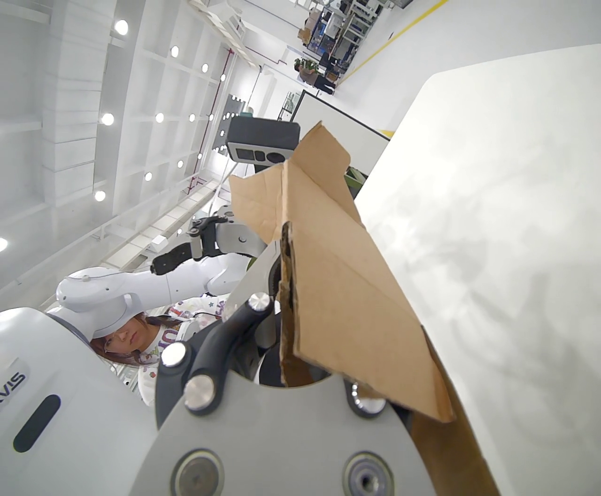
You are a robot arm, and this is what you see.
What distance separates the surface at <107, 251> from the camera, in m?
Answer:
4.76 m.
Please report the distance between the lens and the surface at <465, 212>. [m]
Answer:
It's 0.27 m away.
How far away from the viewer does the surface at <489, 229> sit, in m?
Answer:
Close to 0.24 m.
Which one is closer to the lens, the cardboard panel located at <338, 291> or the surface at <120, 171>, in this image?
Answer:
The cardboard panel located at <338, 291> is nearer the lens.
